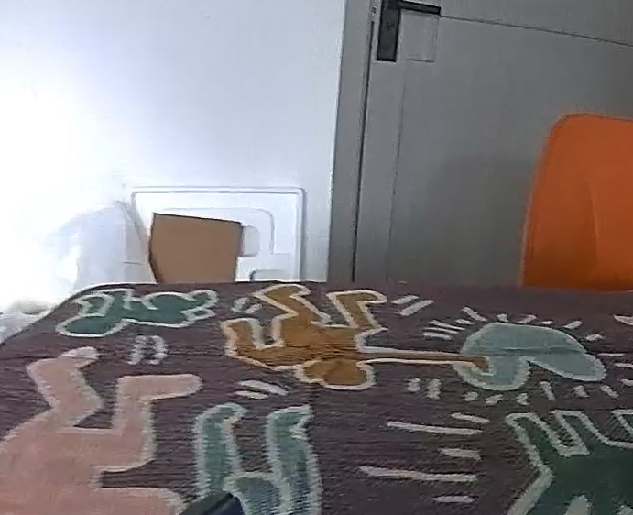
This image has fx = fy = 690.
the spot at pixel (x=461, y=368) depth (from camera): 47.2 cm
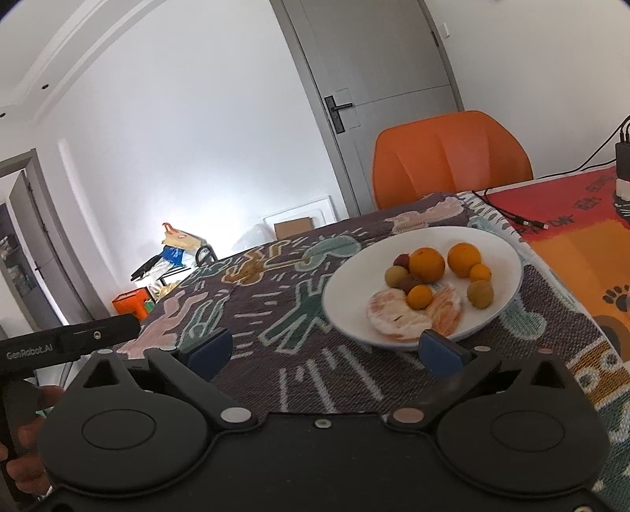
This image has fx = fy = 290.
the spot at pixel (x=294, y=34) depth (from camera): 136.6 cm
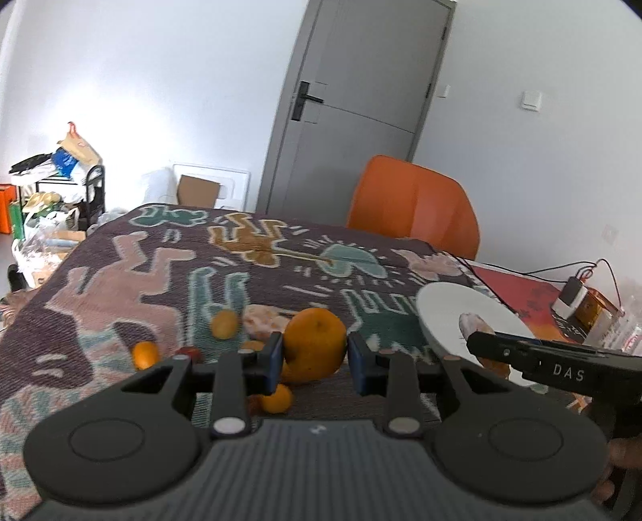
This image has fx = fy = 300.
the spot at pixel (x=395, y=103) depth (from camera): 157.7 cm
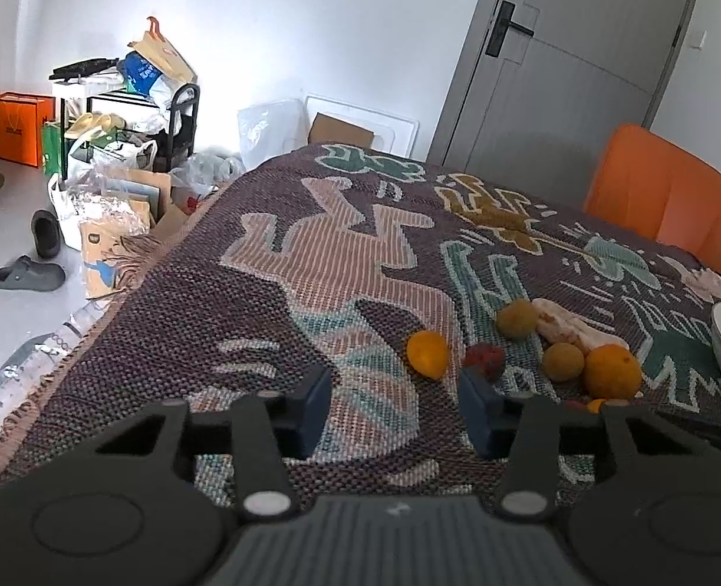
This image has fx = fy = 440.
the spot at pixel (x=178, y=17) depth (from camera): 146.1 cm
